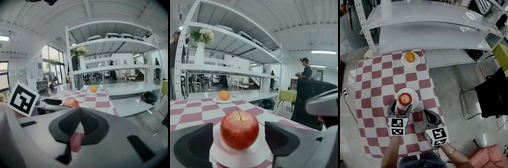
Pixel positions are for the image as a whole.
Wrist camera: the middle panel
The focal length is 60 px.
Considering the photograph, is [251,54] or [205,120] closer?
[205,120]

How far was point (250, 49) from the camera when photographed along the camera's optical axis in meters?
1.092

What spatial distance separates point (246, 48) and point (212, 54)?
0.646 metres

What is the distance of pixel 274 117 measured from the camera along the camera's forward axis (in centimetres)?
24.6

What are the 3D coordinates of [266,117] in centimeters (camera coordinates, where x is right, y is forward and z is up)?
(5.4, 24.3, -13.3)

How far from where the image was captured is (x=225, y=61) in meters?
5.855

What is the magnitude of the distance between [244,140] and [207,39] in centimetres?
76.0

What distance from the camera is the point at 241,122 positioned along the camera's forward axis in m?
0.098

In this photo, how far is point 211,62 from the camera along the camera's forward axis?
4879 mm

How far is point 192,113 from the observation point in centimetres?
17.2

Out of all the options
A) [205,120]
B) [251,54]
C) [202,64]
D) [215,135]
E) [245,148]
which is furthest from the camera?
[251,54]

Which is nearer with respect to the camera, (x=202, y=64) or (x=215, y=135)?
(x=215, y=135)

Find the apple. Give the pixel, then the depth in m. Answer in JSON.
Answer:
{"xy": [239, 130], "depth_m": 0.086}

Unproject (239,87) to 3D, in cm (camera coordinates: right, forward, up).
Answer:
(-109.1, 463.9, -27.2)

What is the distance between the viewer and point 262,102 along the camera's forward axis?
1.772 m

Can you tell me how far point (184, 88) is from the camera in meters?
1.633

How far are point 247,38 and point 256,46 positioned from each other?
239 mm

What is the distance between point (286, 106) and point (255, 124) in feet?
10.212
